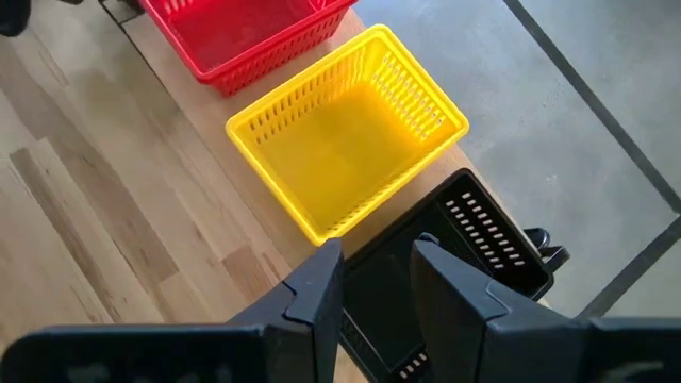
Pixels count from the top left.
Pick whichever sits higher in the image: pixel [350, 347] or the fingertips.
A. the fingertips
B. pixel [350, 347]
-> A
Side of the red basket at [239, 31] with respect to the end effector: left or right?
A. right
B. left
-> B
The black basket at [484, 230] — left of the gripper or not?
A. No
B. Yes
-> A
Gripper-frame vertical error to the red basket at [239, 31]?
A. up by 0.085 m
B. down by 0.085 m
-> A
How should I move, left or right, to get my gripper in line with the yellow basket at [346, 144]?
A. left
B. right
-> A
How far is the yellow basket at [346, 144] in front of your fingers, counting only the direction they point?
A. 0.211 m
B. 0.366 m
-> A
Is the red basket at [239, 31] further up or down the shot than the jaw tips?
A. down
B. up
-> B
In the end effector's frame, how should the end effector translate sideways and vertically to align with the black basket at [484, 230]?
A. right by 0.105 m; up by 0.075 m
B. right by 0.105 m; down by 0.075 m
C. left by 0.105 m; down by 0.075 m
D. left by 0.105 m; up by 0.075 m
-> B
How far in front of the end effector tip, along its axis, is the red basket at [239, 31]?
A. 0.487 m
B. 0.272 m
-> B
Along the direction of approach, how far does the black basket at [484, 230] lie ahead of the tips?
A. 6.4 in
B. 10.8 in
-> A
